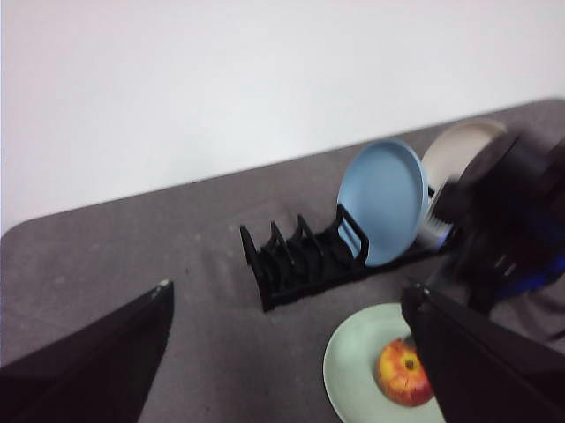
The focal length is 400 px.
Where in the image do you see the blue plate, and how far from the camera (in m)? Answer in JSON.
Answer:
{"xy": [384, 201], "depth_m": 0.640}

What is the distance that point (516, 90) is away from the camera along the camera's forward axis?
1.038 meters

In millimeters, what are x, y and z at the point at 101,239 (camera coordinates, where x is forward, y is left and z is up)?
(763, 356, -51)

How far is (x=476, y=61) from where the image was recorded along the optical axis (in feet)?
3.119

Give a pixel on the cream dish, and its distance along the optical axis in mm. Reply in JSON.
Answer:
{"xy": [459, 145], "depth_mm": 693}

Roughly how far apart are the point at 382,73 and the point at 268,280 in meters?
0.557

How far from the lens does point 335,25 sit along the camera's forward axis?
2.639 ft

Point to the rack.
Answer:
(300,259)

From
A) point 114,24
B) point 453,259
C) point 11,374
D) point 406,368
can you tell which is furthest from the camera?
point 114,24

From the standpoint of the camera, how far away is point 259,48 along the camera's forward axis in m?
0.786

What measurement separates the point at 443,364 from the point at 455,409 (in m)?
0.011

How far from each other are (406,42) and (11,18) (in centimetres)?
74.0

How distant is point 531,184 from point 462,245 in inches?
3.59

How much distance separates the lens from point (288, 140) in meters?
0.922

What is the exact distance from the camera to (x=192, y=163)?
88.1 cm

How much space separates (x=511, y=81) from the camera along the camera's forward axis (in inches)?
40.00

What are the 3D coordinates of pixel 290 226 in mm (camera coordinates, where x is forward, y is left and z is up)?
(747, -1, -27)

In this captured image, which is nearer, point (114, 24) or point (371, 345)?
point (371, 345)

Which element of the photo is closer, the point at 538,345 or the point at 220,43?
the point at 538,345

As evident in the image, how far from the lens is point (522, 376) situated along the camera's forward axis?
0.077 m
